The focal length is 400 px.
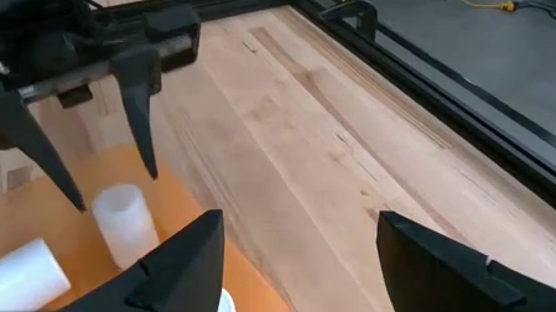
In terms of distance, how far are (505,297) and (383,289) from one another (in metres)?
0.226

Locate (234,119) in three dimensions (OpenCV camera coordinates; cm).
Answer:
(-4.5, -3.8, 41.8)

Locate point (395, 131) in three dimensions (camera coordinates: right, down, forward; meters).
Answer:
(0.116, -0.024, 0.403)

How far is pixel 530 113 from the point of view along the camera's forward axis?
6.618 feet

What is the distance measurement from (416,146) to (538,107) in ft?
6.748

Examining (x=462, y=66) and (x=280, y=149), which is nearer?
(x=280, y=149)

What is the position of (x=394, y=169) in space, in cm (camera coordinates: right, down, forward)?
(10.4, 1.2, 36.3)

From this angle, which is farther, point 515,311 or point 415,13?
point 415,13

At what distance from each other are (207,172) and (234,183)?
0.028 m

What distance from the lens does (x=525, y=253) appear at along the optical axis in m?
0.297

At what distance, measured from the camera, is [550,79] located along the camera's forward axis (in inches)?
88.27

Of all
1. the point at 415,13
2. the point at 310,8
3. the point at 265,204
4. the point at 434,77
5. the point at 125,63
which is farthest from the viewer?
the point at 415,13

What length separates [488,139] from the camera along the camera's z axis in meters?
0.375

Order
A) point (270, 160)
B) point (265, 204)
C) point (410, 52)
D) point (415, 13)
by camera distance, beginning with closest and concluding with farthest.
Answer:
1. point (265, 204)
2. point (270, 160)
3. point (410, 52)
4. point (415, 13)

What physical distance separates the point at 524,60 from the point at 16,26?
2758 mm

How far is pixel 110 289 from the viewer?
6.5cm

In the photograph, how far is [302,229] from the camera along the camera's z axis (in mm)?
313

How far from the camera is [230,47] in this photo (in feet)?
1.756

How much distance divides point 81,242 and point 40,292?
0.057 m

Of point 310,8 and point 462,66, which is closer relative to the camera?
point 310,8

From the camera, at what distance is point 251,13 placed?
0.618 meters

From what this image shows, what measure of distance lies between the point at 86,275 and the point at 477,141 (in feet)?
1.158

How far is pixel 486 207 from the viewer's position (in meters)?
0.329
